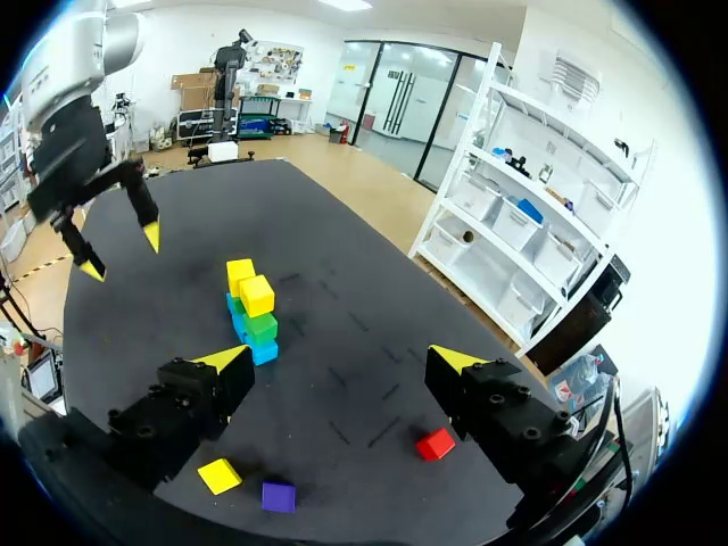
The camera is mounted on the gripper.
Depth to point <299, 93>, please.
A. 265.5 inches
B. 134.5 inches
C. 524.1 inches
B
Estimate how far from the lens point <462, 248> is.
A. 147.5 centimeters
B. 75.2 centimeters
A
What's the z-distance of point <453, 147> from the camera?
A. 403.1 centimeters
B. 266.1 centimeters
B
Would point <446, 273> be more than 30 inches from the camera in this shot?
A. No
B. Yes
B
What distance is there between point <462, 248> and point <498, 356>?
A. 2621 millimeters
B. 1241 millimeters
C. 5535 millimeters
B
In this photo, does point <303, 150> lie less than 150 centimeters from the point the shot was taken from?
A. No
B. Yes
A
